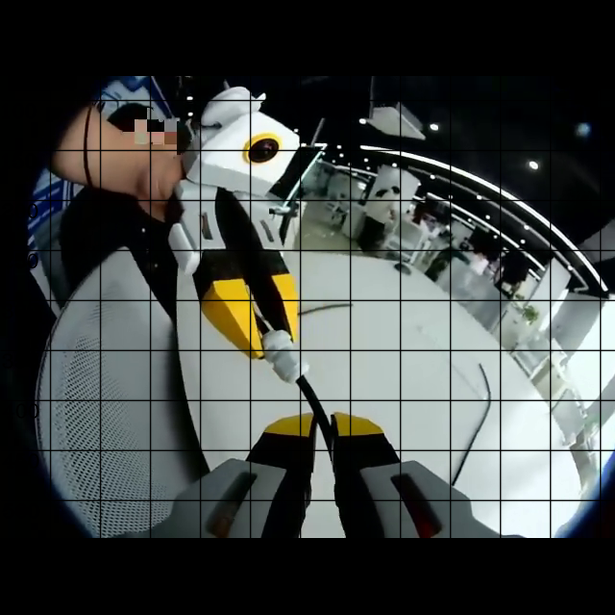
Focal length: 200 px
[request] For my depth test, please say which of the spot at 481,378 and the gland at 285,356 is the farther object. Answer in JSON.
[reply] {"result": "spot at 481,378"}
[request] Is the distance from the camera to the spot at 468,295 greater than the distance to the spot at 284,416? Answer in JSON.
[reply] {"result": true}
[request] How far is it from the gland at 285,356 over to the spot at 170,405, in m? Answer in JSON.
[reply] {"result_m": 0.220}
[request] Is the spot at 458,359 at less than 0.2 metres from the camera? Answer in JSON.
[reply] {"result": false}
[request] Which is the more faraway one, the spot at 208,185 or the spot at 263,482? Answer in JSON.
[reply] {"result": "spot at 208,185"}
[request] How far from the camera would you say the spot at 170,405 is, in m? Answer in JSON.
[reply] {"result_m": 0.200}
